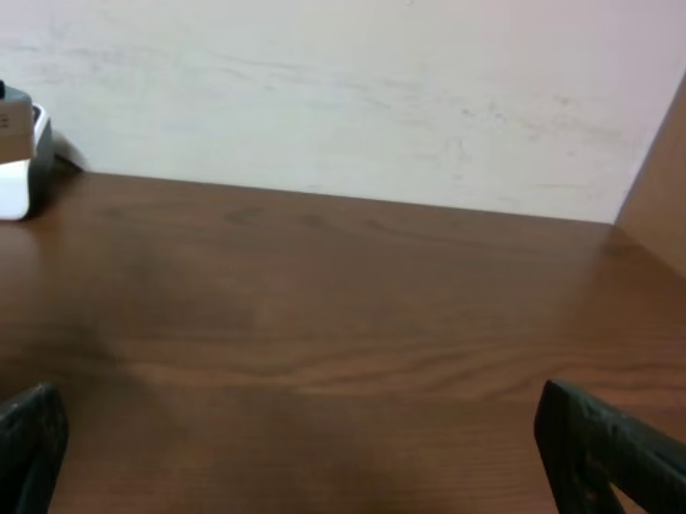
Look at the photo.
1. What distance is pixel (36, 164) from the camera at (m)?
~0.442 m
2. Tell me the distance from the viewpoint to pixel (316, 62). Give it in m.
~0.543 m
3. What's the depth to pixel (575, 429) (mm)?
~87 mm
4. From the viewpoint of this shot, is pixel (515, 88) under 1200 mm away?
yes
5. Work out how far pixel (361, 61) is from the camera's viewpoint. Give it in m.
~0.551 m
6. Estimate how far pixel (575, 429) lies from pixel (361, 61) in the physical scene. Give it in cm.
~53.2 cm
